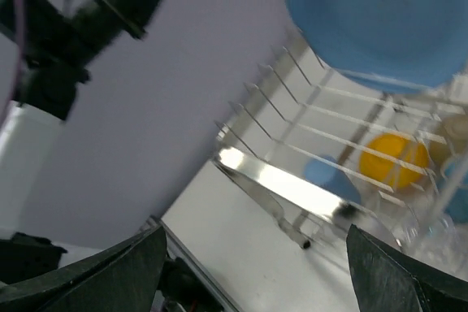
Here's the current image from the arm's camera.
If the blue cup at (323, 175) were knocked straight sideways toward the closer of the photo's left and right edges, which edge would it head for, right or left?
right
Assuming x increases rightward, does the blue cup have a larger x-coordinate than the image's centre pixel?
yes
